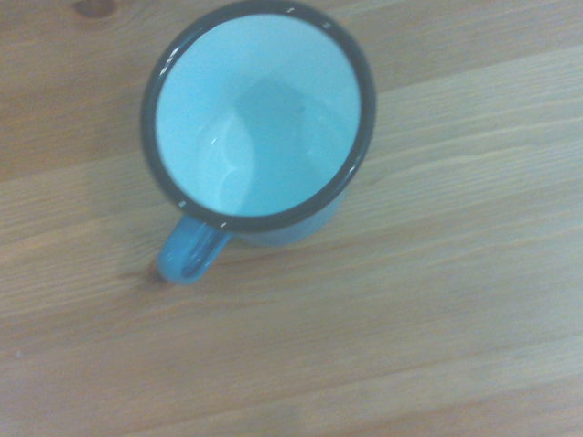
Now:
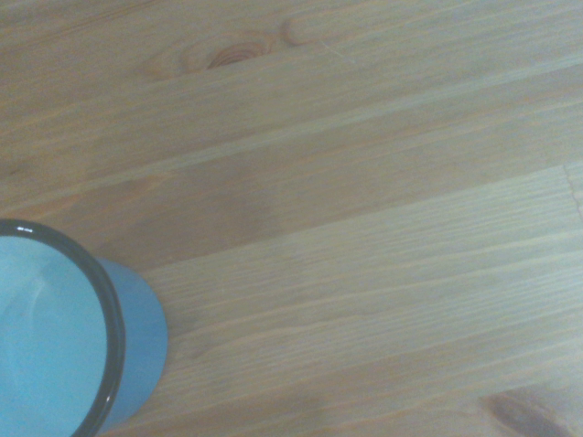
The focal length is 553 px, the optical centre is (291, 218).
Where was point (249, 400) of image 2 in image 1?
[425, 221]
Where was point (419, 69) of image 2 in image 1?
out of view
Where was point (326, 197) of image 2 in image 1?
[498, 39]
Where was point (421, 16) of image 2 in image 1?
out of view
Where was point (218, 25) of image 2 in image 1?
out of view
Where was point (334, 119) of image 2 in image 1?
out of view
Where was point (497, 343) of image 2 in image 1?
out of view
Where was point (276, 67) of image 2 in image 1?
out of view
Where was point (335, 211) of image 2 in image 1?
[507, 51]
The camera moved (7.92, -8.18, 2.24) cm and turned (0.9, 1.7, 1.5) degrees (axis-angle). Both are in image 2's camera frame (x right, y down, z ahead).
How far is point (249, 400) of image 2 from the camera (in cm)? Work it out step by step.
Same point in image 1: (425, 221)
Lens distortion: small
With the camera's turn undone = (425, 221) rotated by (-0.9, -1.7, -1.5) degrees = (408, 226)
Shift in y = 226 - 400 = -174 px
Pixels from centre = 226 - 218 = 8 px
Depth = (focal length · move down - pixels from centre · move ahead) / shift = (553 · (-8.18) - 8 · 2.24) / (-174) = (-4523.54 - 17.92) / (-174) = -4541.46 / (-174) = 26.1 cm
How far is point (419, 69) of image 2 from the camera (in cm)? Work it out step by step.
Same point in image 1: out of view, so can't triangulate
Depth by eye ≈ 28.2 cm
